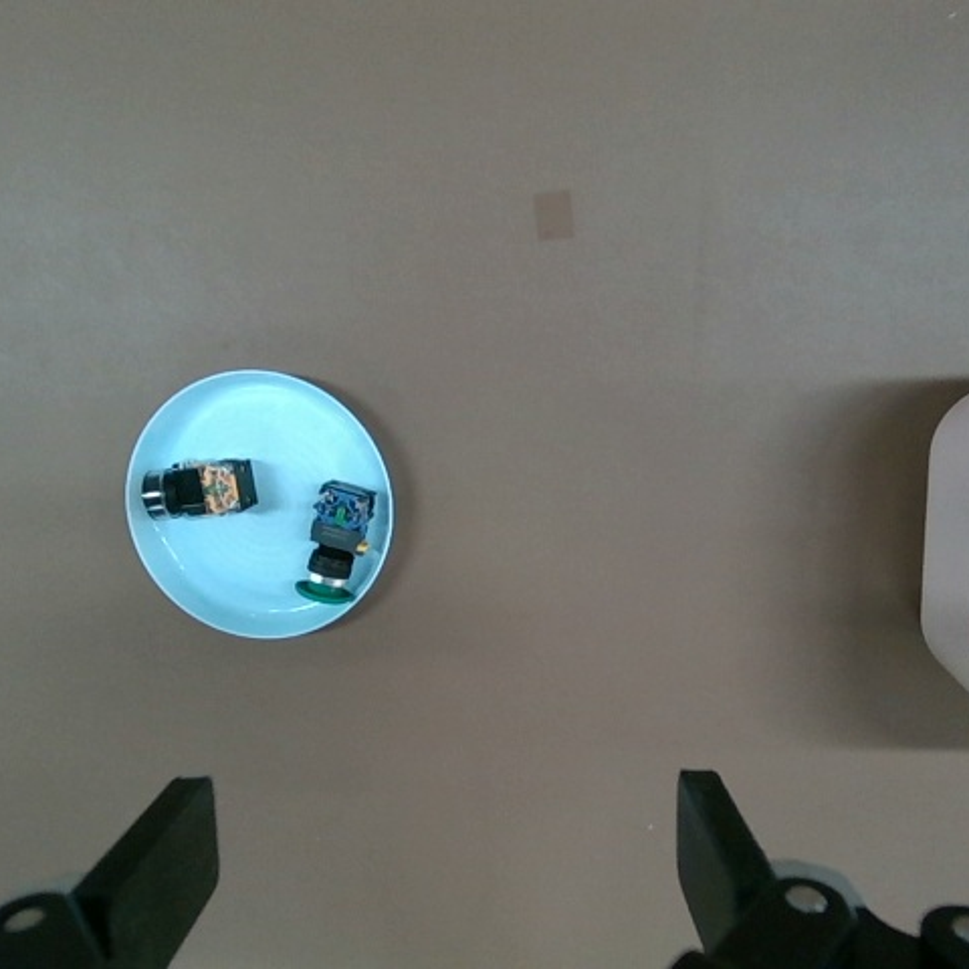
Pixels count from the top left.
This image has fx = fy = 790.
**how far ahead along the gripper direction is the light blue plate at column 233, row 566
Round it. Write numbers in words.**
Thirty-nine centimetres.

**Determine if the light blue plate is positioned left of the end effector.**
Yep.

